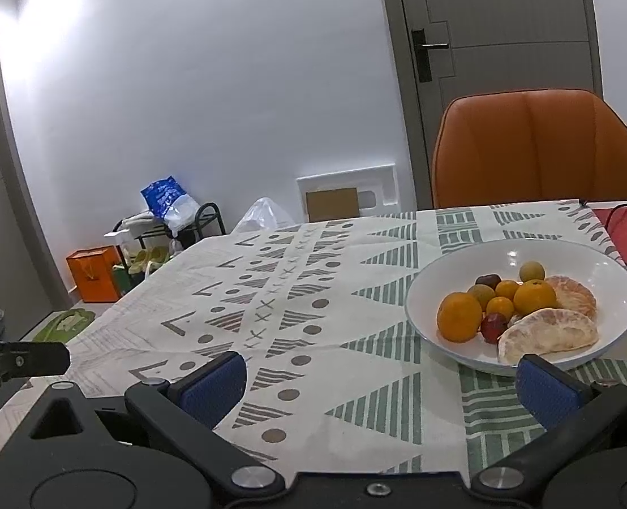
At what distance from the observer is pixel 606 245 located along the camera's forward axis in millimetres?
387

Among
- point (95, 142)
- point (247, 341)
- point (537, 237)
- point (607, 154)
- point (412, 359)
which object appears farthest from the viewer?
point (95, 142)

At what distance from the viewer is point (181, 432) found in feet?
0.23

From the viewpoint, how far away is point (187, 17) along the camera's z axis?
5.997ft

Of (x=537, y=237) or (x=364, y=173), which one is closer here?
(x=537, y=237)

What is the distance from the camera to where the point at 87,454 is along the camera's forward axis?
59 millimetres

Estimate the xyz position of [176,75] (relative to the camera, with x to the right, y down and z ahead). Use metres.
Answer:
(-0.733, -0.911, 1.973)

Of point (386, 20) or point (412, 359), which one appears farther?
point (386, 20)

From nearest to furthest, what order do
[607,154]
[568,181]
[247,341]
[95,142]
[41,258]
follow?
[247,341], [607,154], [568,181], [95,142], [41,258]

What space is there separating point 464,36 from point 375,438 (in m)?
1.73

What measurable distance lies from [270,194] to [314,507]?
2072 millimetres

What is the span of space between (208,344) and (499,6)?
1.73 metres

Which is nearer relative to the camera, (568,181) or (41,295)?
(568,181)

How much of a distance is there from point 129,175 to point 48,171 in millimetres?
803

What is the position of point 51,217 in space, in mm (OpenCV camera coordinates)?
(-1869, -254, 2568)

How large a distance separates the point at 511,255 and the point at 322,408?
25.2 cm

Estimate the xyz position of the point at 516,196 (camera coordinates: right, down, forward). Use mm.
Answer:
(429, -126, 820)

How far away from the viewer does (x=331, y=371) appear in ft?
1.18

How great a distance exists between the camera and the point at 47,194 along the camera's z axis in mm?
2525

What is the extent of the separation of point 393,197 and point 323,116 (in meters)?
0.49

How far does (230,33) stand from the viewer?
1808mm

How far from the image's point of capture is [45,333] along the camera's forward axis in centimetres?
232.2

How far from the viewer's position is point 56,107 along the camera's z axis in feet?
7.43
